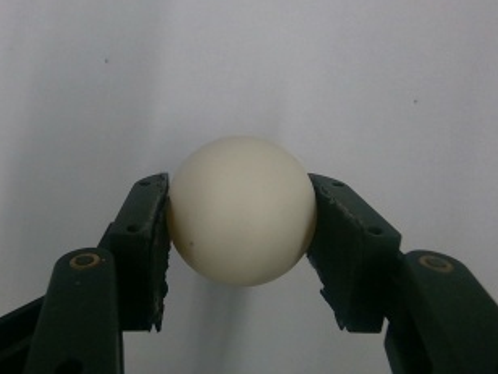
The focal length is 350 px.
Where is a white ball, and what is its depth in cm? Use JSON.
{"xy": [241, 212], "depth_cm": 7.2}
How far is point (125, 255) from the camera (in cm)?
7.0
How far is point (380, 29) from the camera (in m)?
0.142
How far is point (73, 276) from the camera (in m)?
0.062
